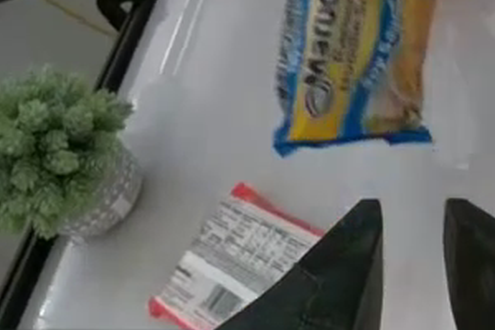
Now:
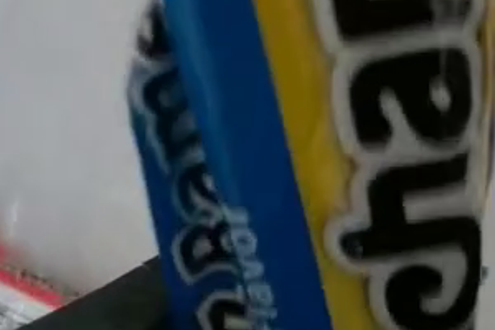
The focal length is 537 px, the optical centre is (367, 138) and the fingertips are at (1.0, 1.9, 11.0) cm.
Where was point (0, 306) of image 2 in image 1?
[283, 231]
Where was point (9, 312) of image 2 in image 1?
[288, 234]
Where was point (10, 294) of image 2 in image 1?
[286, 224]
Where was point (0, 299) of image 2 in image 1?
[282, 227]
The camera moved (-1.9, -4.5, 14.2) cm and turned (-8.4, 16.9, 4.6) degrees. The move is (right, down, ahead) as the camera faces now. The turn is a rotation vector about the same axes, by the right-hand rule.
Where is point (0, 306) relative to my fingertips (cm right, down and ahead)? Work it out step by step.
Match in image 1: (283, 231)
Lens distortion: small
With the camera's turn undone = (283, 231) rotated by (8.4, -16.9, -4.6) degrees = (116, 169)
Disparity in y = 169 - 306 = -137 px
Pixels from centre = 169 - 138 = 31 px
Depth = (focal length · move down - pixels from centre · move ahead) / disparity = (537 · (-4.5) - 31 · 14.2) / (-137) = (-2416.5 - 440.2) / (-137) = -2856.7 / (-137) = 20.9 cm
Right of the camera ≈ -14.5 cm
Down from the camera ≈ 6.6 cm
Offset = (right, down, depth) - fingertips = (-14.5, 6.6, 20.9) - (1.0, 1.9, 11.0) = (-15.5, 4.7, 9.9) cm
Would the fingertips close on that exact spot? no
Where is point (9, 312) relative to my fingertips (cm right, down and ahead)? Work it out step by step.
Match in image 1: (288, 234)
Lens distortion: small
With the camera's turn undone = (288, 234) rotated by (8.4, -16.9, -4.6) degrees = (122, 172)
Disparity in y = 172 - 312 = -140 px
Pixels from centre = 172 - 138 = 34 px
Depth = (focal length · move down - pixels from centre · move ahead) / disparity = (537 · (-4.5) - 34 · 14.2) / (-140) = (-2416.5 - 482.8) / (-140) = -2899.3 / (-140) = 20.7 cm
Right of the camera ≈ -14.0 cm
Down from the camera ≈ 6.8 cm
Offset = (right, down, depth) - fingertips = (-14.0, 6.8, 20.7) - (1.0, 1.9, 11.0) = (-15.0, 4.9, 9.7) cm
Would the fingertips close on that exact spot? no
